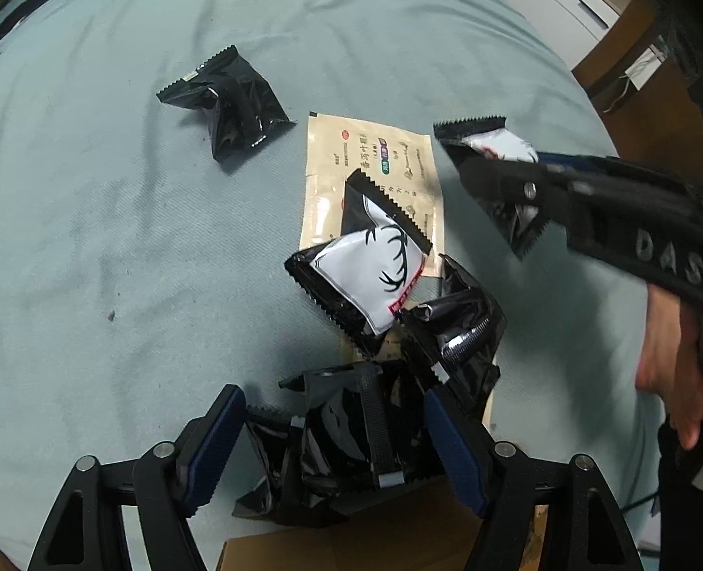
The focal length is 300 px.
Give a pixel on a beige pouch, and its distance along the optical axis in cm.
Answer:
(339, 173), 14.9 cm

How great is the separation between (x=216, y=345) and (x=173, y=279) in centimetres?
3.8

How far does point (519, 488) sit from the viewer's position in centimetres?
4.9

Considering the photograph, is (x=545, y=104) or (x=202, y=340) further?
(x=545, y=104)

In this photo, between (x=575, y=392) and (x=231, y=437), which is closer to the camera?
(x=231, y=437)

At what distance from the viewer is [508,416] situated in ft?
0.499

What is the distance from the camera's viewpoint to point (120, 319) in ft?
0.357

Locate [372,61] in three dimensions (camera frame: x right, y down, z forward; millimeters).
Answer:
(17, -167, 174)

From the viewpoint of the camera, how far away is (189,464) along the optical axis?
0.184 feet

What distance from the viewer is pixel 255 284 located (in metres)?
0.129

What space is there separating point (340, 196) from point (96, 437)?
18.0 cm

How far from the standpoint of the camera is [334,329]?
135 millimetres

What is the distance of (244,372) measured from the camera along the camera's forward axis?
0.121m

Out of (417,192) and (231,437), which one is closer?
(231,437)

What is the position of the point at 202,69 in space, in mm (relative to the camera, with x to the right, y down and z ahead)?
(-79, -122, 116)

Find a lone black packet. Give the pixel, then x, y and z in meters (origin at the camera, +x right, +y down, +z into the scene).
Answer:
(227, 109), at (-0.060, -0.089, 0.120)

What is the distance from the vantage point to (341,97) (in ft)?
0.524

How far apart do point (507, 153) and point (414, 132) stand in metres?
0.071

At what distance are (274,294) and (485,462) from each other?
0.350 feet

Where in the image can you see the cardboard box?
(339, 560)
